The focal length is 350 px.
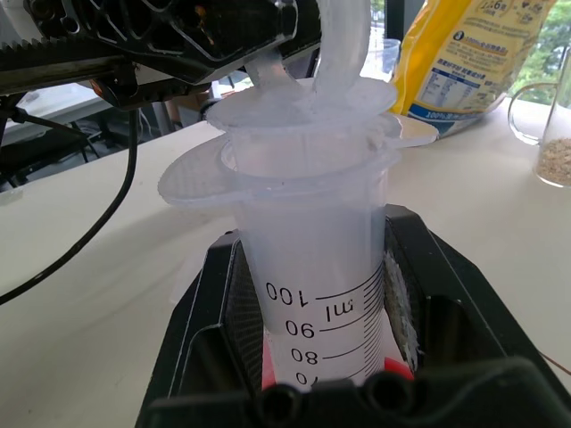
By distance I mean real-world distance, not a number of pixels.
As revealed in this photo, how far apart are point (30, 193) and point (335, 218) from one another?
51.6 centimetres

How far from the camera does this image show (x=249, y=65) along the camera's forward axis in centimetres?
7.3

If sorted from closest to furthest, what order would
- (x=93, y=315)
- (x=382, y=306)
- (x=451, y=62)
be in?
(x=382, y=306) < (x=93, y=315) < (x=451, y=62)

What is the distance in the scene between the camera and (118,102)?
0.10 meters

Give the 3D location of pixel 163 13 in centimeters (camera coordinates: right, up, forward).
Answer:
(-2.3, 3.8, 6.7)

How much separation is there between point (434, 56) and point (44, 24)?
1.265 ft

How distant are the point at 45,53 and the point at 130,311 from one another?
0.757 feet

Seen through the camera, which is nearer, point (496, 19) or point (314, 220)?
point (314, 220)

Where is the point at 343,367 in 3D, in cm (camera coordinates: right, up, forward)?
(1.6, -4.0, 9.2)

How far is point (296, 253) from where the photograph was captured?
0.07 m

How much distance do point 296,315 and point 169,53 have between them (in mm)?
64

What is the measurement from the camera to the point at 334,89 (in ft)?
0.22

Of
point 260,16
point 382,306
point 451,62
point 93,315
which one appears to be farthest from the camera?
point 451,62

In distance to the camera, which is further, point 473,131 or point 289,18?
point 473,131

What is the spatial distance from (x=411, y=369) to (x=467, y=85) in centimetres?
40.0

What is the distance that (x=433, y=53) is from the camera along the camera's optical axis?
378 mm

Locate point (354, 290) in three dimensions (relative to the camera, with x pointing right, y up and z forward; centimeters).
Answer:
(1.6, -1.7, 8.0)

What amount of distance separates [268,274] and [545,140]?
0.38m

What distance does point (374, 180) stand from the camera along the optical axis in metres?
0.07

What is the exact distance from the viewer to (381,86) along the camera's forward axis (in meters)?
0.07

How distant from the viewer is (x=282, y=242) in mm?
74

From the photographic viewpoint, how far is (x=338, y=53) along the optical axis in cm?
6.3
